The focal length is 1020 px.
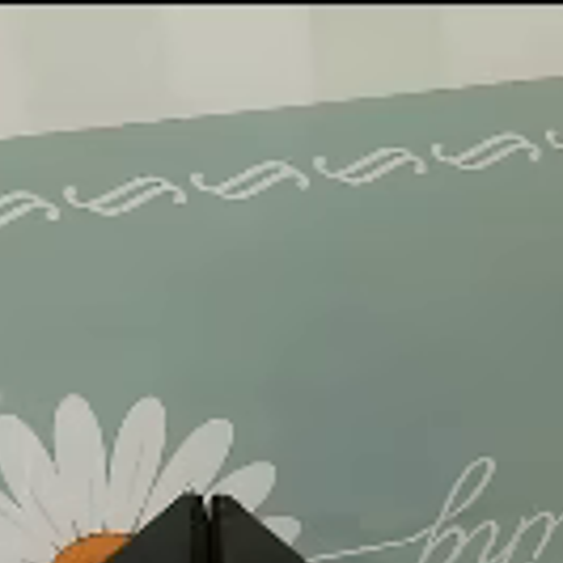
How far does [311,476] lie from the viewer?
295 mm

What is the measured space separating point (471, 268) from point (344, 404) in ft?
0.18

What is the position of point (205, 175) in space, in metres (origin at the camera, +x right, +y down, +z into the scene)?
(-0.021, -0.028, 0.278)

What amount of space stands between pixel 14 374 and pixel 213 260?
0.06 metres

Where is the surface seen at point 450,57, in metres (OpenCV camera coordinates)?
(0.046, -0.062, 0.290)

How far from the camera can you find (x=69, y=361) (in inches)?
10.79

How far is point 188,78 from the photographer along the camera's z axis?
27.4cm

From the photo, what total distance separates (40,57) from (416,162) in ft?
0.35

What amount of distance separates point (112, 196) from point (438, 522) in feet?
0.45

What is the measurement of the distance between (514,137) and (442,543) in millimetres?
122

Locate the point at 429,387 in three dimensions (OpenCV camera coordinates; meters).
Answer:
(0.044, 0.031, 0.301)

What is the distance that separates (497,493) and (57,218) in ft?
0.51

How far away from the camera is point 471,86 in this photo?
293 millimetres

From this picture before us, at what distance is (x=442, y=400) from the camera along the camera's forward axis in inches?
11.89

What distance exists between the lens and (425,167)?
29.2 centimetres

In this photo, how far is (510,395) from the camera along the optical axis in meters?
0.31

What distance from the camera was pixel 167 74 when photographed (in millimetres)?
272

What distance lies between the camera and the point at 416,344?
0.30 meters
